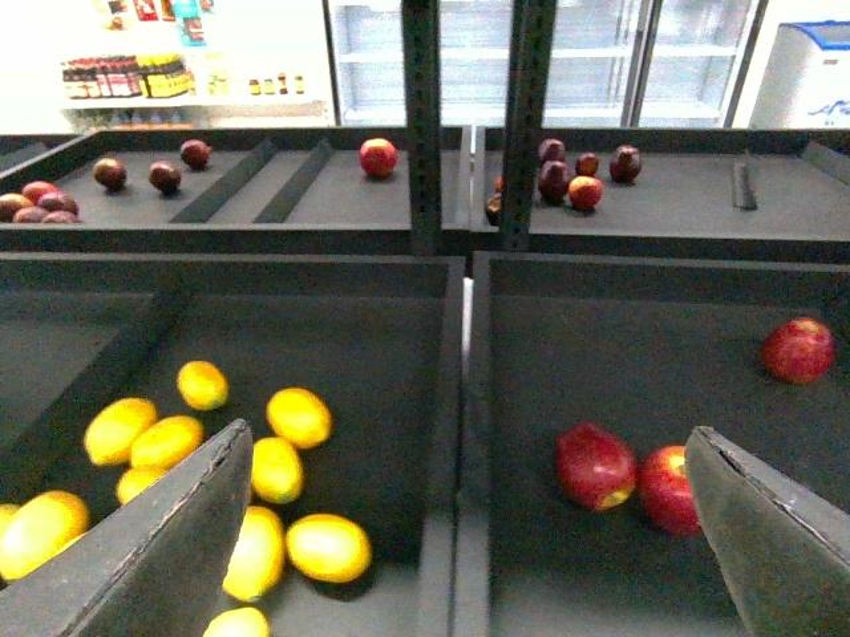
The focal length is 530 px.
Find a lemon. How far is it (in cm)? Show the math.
Location: (328, 547)
Endpoints: (287, 548), (371, 548)
Size in pixels = 371 - 287 = 84 px
True size: about 7.8 cm
Distance from the camera = focal length * true size / size in pixels = 530 * 7.8 / 84 = 49.2 cm
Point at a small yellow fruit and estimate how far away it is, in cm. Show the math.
Location: (296, 412)
Endpoints: (271, 398), (329, 436)
Size in pixels = sqrt((329 - 271)^2 + (436 - 398)^2) = 69 px
True size: about 8.7 cm
Distance from the camera = focal length * true size / size in pixels = 530 * 8.7 / 69 = 66.8 cm
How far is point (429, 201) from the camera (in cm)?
85.6
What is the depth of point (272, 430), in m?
0.657
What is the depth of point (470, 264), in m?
0.951
